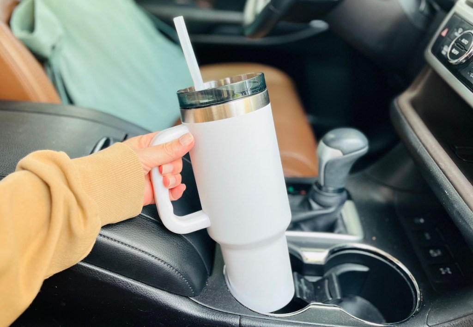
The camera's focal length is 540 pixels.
Would a 0.18 m slot accommodate the knit cuff widthwise?
Yes
I'm about to grab the white plastic straw. How wide is it? In meters, please. Digits only.
0.010
Compare the gear shift lever located at 330,178 with the white tumbler and say which is bigger.
white tumbler
Between the black tumbler lid and the gear shift lever located at 330,178, which is nearer the lens?
black tumbler lid
Please report the distance between the lens and the white plastic straw. In meters, please. Digits only.
0.570
